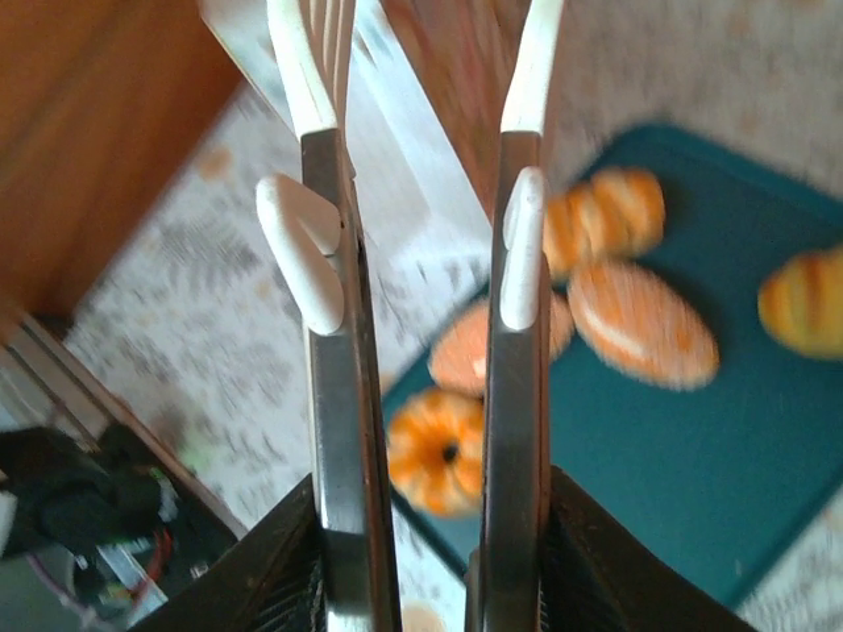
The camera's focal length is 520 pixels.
Does a forward move of 110 millimeters take the gripper's fingertips past the pumpkin bun at (440, 456)? Reply YES or NO. NO
Toward which side of the frame must the pumpkin bun at (440, 456) be moved to get to the tray at (736, 486)? Say left or right. Right
would the gripper's fingertips end up short of the tray at (736, 486) after going 300 millimeters forward? Reply YES or NO. NO
